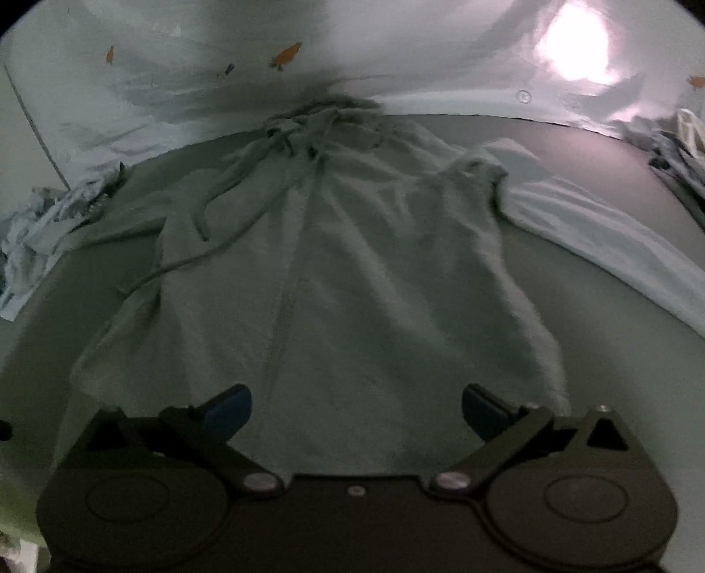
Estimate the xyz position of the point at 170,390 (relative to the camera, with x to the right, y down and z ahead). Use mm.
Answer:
(-143, 67, 215)

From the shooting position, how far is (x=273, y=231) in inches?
12.44

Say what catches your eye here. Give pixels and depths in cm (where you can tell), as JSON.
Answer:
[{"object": "pale blue cloth", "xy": [608, 238], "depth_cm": 25.8}, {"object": "plain grey tabletop", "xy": [573, 309], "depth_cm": 21.4}, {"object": "white-and-dark streaked crumpled cloth", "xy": [40, 229]}, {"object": "grey-green hooded garment", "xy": [361, 265], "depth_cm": 27.1}]

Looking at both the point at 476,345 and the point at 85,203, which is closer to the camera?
the point at 476,345

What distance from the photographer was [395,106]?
52.9 centimetres

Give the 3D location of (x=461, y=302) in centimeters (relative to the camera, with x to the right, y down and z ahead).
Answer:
(7.3, 0.0, 23.0)

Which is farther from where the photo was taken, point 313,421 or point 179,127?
point 179,127

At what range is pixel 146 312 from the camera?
0.896ft

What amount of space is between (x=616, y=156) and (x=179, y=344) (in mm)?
661

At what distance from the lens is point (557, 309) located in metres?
0.22

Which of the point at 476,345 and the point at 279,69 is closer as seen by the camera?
the point at 476,345

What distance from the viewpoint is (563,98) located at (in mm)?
449

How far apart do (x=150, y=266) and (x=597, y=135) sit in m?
0.76

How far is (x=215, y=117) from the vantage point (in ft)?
1.88

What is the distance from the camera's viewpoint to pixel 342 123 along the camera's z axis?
42.9cm

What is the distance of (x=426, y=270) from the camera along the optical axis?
0.26 metres

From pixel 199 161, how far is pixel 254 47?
9.49 inches

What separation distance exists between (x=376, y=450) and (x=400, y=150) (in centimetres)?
36.9
